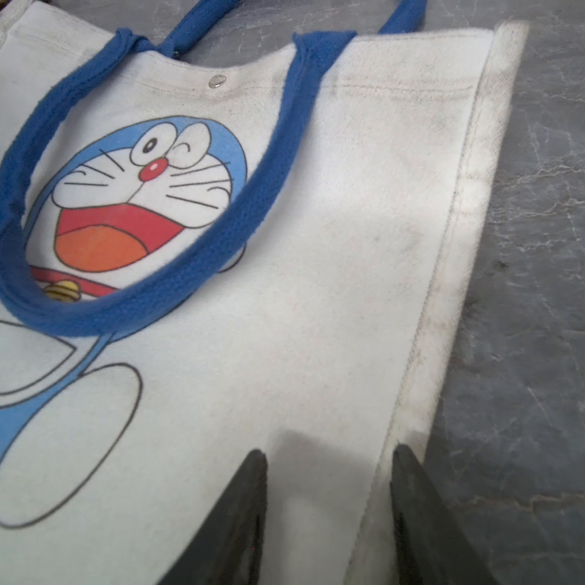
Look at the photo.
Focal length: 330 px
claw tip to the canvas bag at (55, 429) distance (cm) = 9
